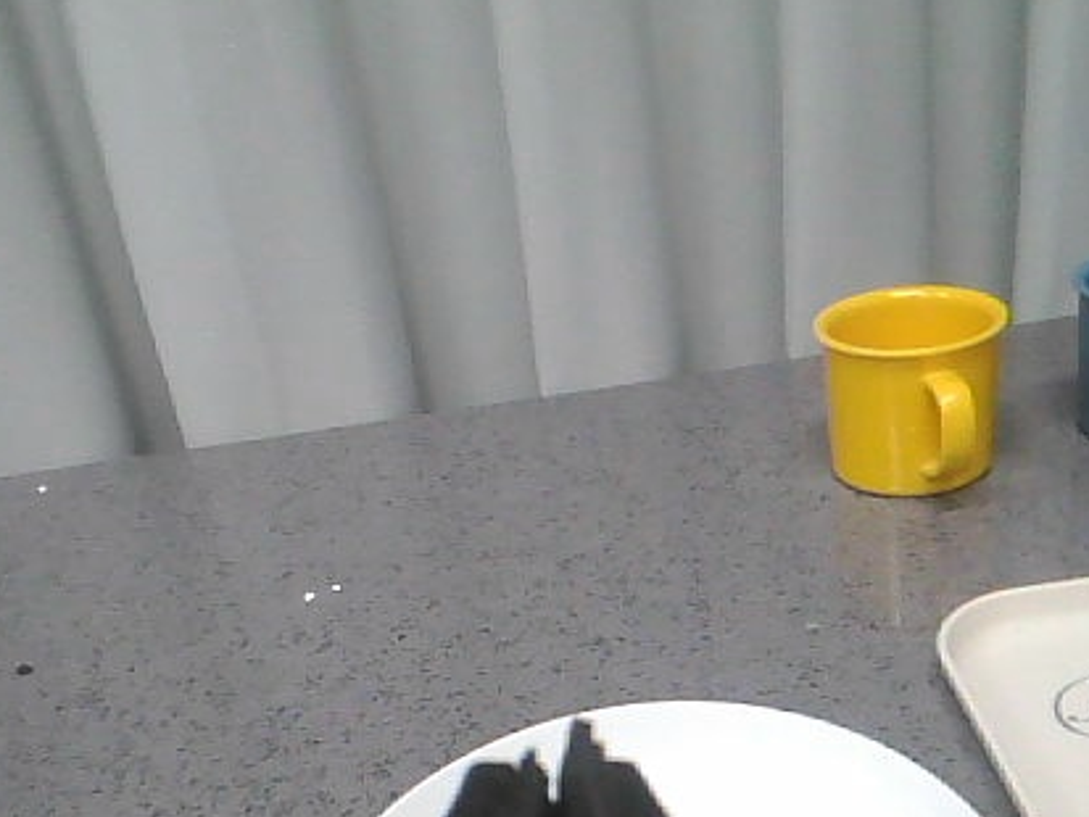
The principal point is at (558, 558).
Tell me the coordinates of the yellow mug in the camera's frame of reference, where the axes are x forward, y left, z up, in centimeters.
(51.5, -14.0, 8.2)
